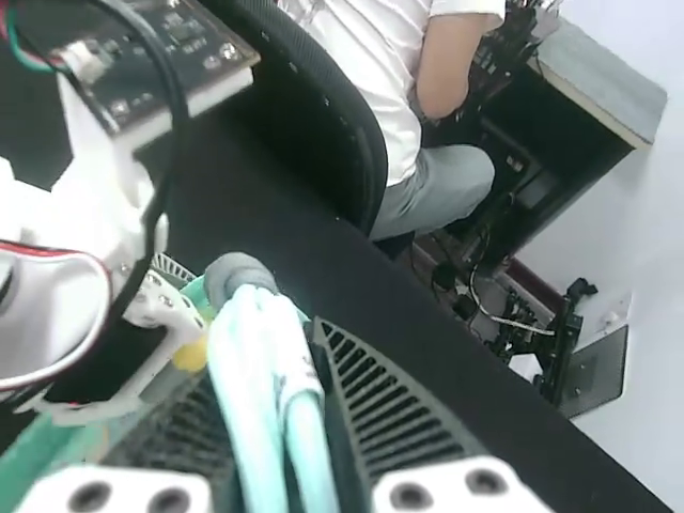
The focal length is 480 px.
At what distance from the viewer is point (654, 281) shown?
118.5 centimetres

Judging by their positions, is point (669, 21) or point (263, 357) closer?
point (263, 357)

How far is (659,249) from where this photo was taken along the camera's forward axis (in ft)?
4.13

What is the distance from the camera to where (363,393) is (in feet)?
0.33

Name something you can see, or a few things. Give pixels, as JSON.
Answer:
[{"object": "grey stub", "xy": [236, 275]}]

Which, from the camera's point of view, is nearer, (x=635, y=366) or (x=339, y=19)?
(x=339, y=19)

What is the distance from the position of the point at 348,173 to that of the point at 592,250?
1114 mm

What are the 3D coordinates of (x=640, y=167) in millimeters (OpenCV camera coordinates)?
(784, -211, 1254)

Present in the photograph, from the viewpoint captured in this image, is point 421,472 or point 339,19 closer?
point 421,472

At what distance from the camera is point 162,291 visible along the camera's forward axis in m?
0.15

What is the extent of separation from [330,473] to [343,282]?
0.41 meters

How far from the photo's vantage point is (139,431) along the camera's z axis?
0.09 meters

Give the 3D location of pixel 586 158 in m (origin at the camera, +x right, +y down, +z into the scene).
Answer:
(0.585, -0.212, 1.141)

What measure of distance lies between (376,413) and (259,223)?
42.7 centimetres

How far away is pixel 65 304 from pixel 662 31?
1.48m

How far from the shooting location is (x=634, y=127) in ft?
3.46

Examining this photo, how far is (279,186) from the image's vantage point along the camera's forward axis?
55.5cm

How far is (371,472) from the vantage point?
82mm
